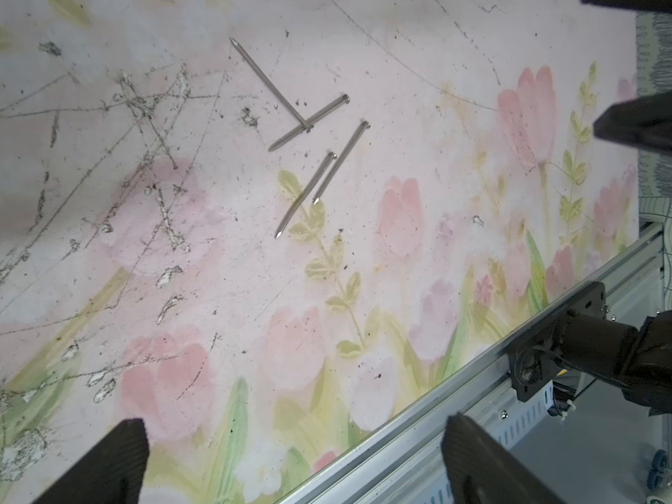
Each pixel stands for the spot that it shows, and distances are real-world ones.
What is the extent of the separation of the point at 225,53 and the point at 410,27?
0.540 ft

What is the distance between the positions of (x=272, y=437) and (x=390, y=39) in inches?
12.16

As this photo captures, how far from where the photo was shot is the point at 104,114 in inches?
6.80

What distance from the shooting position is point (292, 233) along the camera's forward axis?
0.246 meters

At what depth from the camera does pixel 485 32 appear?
1.113 feet

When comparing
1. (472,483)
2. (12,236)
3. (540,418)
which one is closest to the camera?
(472,483)

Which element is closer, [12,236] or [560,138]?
[12,236]

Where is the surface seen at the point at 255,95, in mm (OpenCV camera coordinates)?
(-56, -99, 220)

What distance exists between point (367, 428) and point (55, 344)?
0.250 metres

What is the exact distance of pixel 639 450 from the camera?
646 mm

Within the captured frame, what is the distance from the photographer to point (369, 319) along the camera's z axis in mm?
296

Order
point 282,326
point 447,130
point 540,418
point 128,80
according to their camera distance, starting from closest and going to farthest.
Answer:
1. point 128,80
2. point 282,326
3. point 447,130
4. point 540,418

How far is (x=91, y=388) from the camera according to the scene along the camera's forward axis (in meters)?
0.183

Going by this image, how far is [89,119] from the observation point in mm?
169

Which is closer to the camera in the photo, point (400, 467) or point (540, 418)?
point (400, 467)

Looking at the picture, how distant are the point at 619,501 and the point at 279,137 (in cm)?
78.1

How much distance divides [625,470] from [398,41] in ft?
2.404

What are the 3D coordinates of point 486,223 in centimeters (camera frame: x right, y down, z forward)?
(15.2, -2.8, 37.0)

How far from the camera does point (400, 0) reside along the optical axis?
0.915ft

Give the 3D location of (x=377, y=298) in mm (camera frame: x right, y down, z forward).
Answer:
(33, 37, 298)

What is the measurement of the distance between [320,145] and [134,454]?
0.698ft

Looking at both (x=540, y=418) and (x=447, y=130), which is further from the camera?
(x=540, y=418)

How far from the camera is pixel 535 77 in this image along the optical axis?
0.390 m
